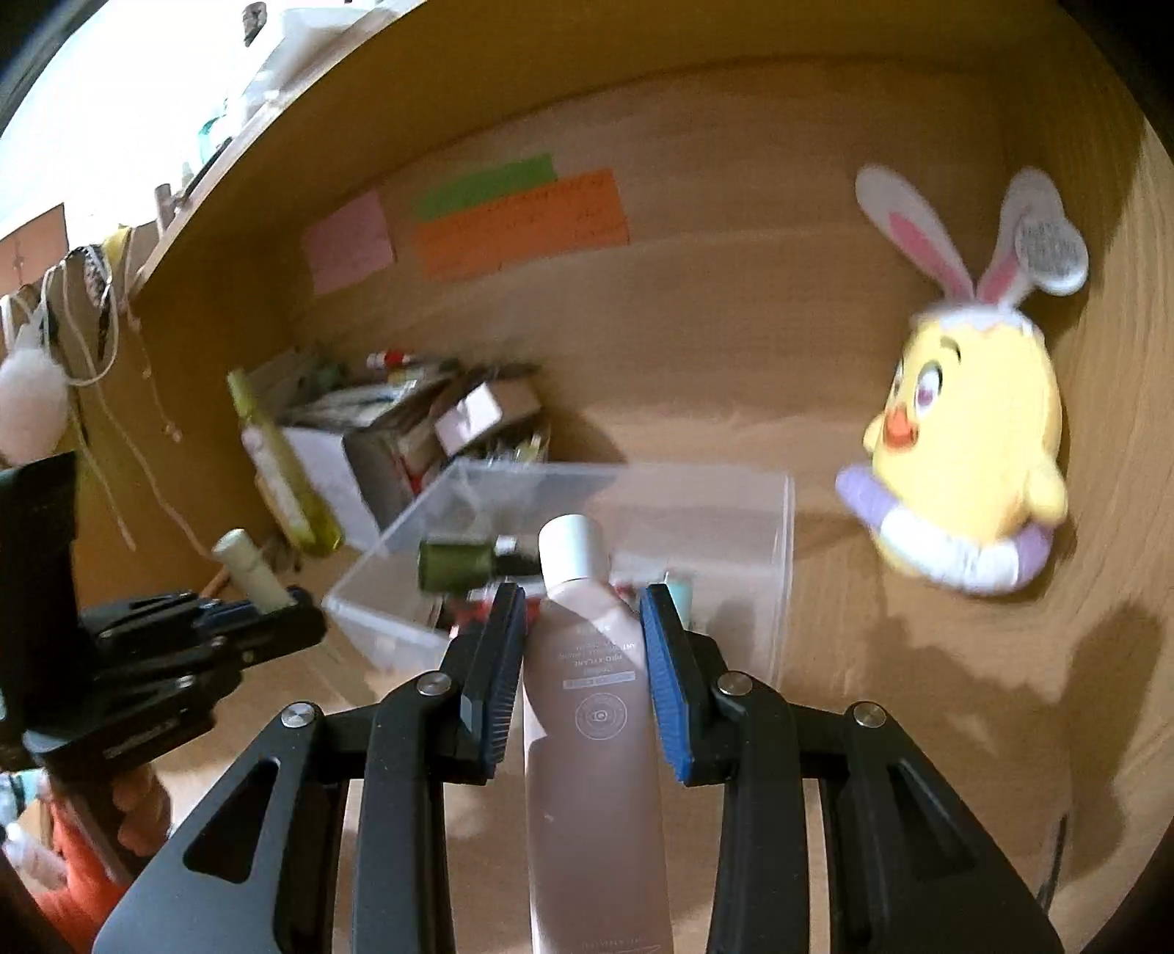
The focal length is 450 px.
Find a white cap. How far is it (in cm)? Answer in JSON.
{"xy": [572, 548], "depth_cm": 12.6}
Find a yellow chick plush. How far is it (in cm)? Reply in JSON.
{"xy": [960, 498], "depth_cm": 17.7}
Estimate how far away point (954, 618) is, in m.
0.21
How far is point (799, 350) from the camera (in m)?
0.32
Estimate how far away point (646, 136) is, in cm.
25.9
